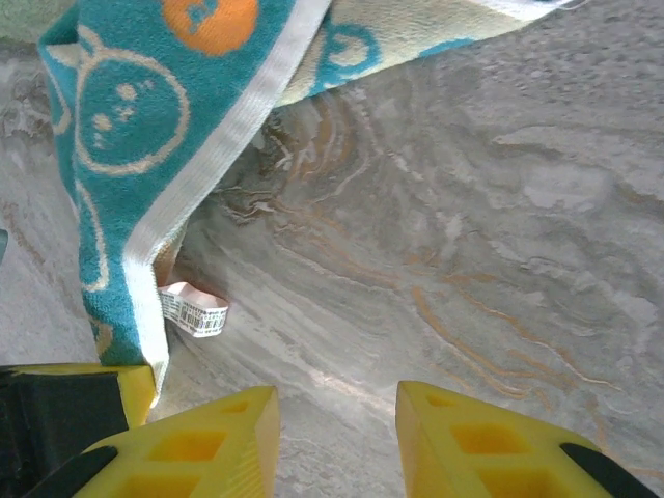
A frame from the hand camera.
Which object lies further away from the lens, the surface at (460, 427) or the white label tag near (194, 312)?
The white label tag near (194, 312).
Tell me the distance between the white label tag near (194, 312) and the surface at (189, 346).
2.5 centimeters.
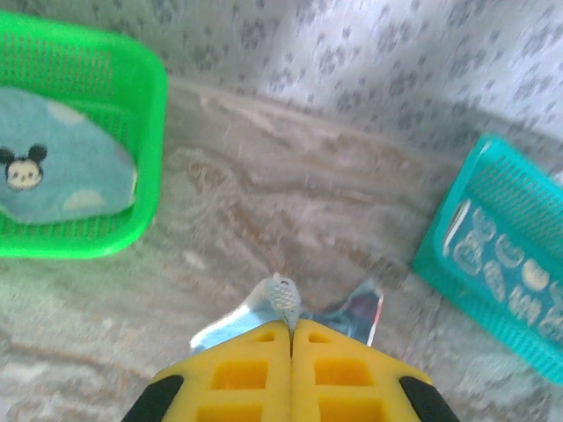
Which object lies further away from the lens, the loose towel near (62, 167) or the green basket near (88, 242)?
The loose towel.
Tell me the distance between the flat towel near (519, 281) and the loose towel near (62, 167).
66.9 centimeters.
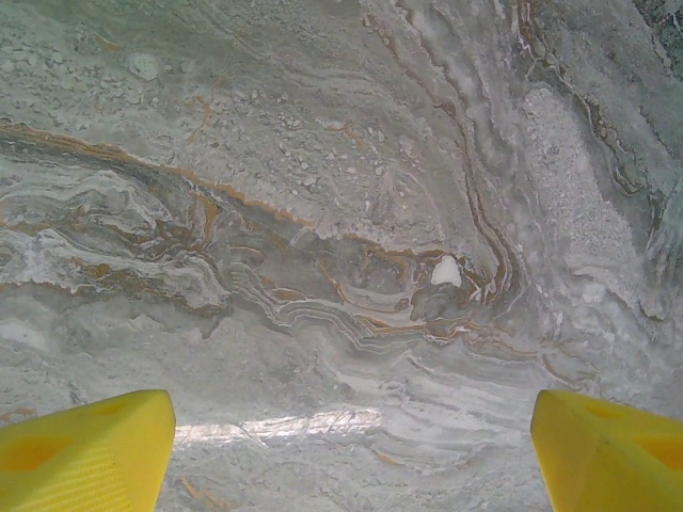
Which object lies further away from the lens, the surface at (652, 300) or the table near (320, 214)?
The surface at (652, 300).
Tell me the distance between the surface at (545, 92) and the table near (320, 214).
16.6 centimeters.
